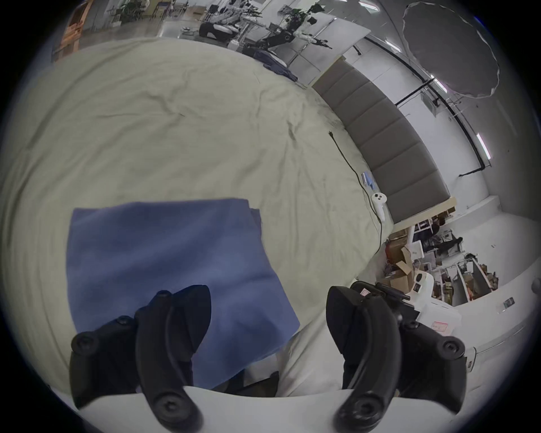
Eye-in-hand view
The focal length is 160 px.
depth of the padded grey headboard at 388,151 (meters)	0.645
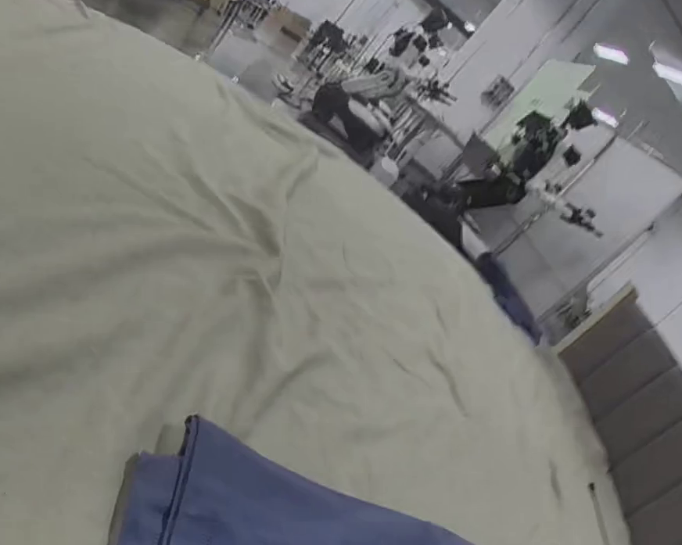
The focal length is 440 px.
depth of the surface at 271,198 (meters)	0.538
